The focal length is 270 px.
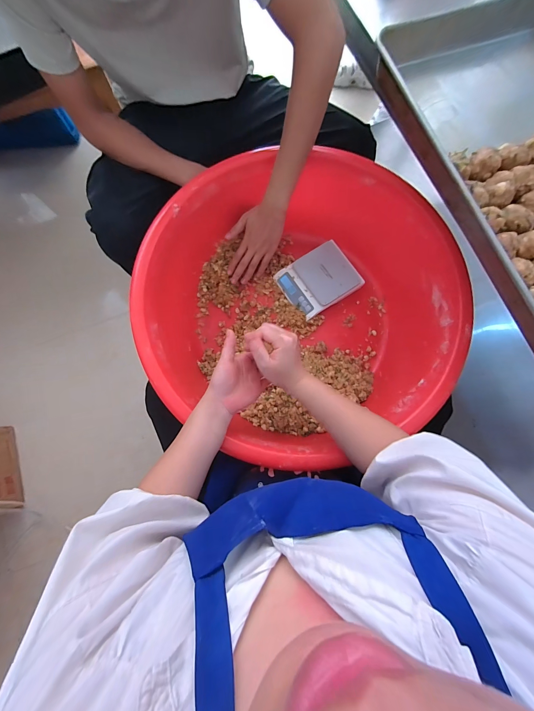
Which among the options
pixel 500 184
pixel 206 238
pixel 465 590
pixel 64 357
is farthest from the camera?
pixel 64 357

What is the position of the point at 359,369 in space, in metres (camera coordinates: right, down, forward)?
(0.222, 0.033, 0.656)

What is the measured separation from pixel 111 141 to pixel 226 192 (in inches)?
10.78

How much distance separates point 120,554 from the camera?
29.8 cm

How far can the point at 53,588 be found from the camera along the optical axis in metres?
0.275

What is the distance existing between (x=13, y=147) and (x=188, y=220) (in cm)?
151.5

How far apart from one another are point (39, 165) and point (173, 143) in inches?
52.64

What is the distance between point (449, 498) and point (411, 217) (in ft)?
1.805

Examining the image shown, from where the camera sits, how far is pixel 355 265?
2.419 feet

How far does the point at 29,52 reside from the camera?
0.510 m

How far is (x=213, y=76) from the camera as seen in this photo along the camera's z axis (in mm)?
630

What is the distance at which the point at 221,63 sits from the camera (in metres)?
0.609

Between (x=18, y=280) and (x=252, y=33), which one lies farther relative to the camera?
(x=18, y=280)

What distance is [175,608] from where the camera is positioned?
0.715 feet

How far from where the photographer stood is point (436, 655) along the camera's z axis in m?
0.151

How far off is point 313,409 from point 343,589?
256mm

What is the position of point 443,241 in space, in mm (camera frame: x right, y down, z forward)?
(355, -230, 551)

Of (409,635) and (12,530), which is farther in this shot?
(12,530)

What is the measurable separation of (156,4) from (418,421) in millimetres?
883

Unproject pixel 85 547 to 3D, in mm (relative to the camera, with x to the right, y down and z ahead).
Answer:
(-202, 214, 304)

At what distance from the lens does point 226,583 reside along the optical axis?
0.713ft

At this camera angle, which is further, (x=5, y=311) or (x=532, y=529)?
(x=5, y=311)

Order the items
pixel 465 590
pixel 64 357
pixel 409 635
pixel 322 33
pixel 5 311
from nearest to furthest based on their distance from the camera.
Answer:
pixel 409 635
pixel 465 590
pixel 322 33
pixel 5 311
pixel 64 357
